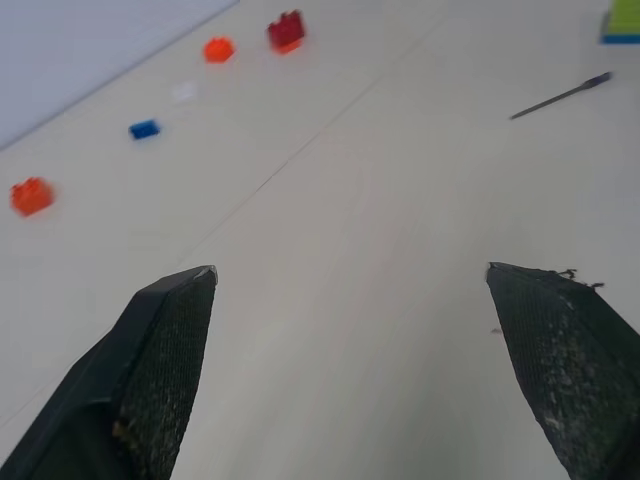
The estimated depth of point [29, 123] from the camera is fifty-one centimetres.
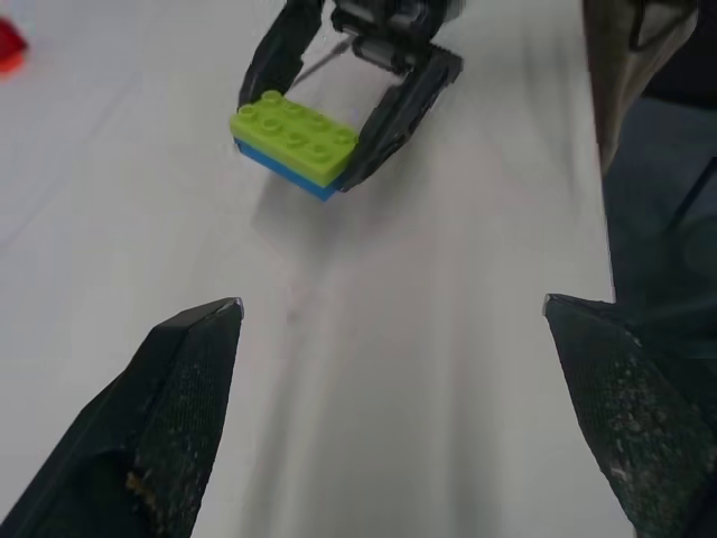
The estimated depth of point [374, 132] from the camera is twenty centimetres.
